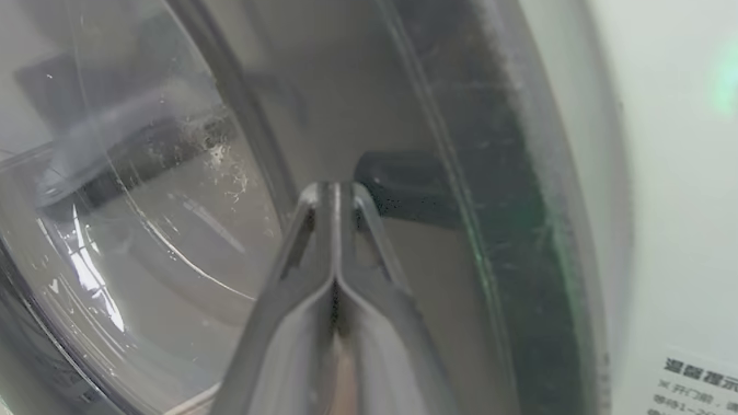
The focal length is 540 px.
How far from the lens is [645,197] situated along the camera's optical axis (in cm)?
13.1

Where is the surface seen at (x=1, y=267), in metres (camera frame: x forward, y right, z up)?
(0.337, -0.242, -0.041)

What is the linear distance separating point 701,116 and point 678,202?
0.80 inches

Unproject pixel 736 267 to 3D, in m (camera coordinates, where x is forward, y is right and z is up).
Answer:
(0.132, 0.083, -0.013)

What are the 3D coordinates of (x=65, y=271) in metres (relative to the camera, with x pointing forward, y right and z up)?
(0.339, -0.198, -0.042)

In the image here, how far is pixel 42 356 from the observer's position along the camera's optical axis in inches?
13.51

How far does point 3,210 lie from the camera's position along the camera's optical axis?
0.327 meters

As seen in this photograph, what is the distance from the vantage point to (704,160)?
12.4cm

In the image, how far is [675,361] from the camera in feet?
0.491

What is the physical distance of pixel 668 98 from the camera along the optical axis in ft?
0.389

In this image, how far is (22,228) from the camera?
332mm

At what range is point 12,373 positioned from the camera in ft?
1.146

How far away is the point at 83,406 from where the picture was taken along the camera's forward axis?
1.109 ft
